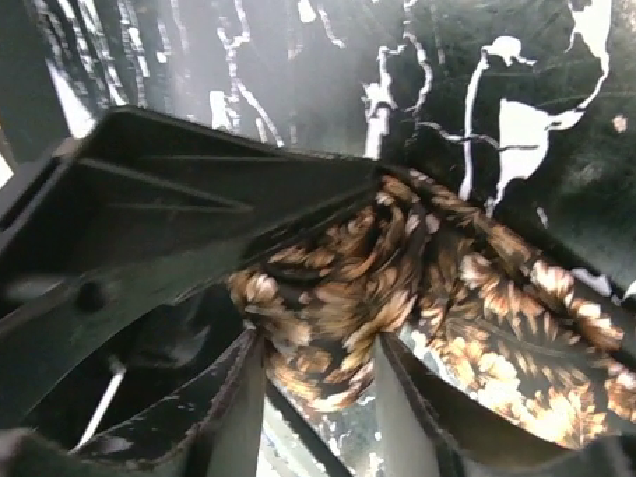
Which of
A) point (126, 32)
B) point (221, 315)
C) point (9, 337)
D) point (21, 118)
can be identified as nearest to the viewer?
point (9, 337)

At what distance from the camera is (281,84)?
0.196m

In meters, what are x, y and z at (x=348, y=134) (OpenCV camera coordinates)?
(0.010, -0.033, 0.175)

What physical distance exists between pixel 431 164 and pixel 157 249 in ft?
0.247

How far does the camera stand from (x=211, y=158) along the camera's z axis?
15.8cm

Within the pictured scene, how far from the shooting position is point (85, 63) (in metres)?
0.407

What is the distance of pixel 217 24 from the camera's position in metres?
0.215

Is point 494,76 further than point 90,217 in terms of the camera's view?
No

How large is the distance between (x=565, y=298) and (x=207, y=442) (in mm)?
91

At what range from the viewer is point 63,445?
14.7 centimetres

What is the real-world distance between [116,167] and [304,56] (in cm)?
6.9

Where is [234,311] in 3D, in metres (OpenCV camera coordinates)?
(-0.028, 0.024, 0.180)

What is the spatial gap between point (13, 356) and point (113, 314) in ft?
0.075

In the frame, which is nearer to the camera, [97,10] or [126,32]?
[126,32]

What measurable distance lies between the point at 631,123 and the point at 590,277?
0.037 meters

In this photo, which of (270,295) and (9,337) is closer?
(9,337)

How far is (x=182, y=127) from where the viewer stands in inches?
6.17

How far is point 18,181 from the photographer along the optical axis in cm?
15.1

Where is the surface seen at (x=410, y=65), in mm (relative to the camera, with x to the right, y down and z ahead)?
(23, -44, 141)

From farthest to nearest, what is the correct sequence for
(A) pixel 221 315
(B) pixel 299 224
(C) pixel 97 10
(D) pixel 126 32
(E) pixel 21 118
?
(E) pixel 21 118, (C) pixel 97 10, (D) pixel 126 32, (A) pixel 221 315, (B) pixel 299 224

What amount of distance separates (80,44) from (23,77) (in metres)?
0.049

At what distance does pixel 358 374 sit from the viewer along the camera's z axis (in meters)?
0.152

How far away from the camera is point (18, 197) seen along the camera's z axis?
142 mm
